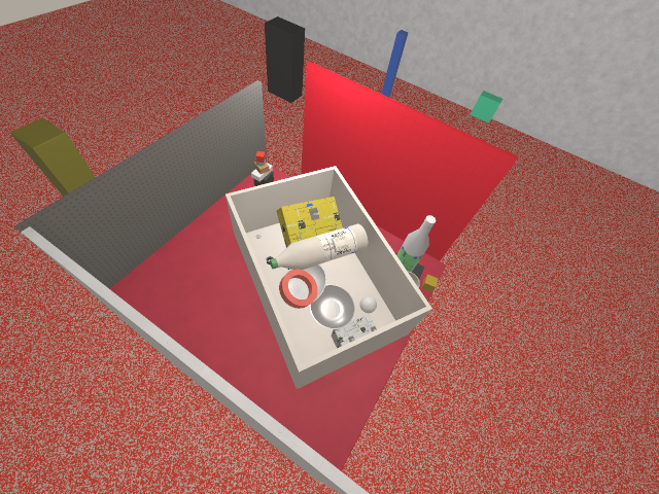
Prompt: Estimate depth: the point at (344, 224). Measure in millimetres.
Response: Around 1228 mm.

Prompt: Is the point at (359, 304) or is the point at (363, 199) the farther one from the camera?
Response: It's the point at (363, 199).

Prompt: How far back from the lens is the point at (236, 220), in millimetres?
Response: Depth: 978 mm.

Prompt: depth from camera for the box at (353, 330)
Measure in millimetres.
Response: It's 981 mm away.

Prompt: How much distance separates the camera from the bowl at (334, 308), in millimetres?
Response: Maybe 1023 mm.

